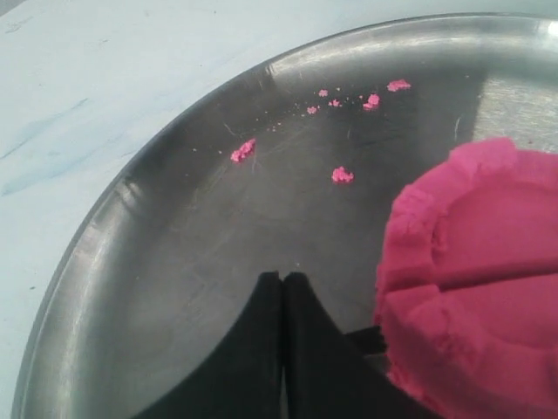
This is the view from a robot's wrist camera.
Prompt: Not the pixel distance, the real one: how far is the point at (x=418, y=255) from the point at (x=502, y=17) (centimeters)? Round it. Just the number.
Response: 14

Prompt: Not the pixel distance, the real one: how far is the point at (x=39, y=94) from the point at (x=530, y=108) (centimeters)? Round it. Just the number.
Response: 27

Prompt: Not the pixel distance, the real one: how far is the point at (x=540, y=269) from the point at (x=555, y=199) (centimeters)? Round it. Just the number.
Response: 2

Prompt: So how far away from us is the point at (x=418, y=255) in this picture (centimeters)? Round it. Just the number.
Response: 10

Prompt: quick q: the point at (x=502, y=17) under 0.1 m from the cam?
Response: Nope

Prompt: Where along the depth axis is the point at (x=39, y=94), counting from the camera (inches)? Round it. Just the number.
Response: 11

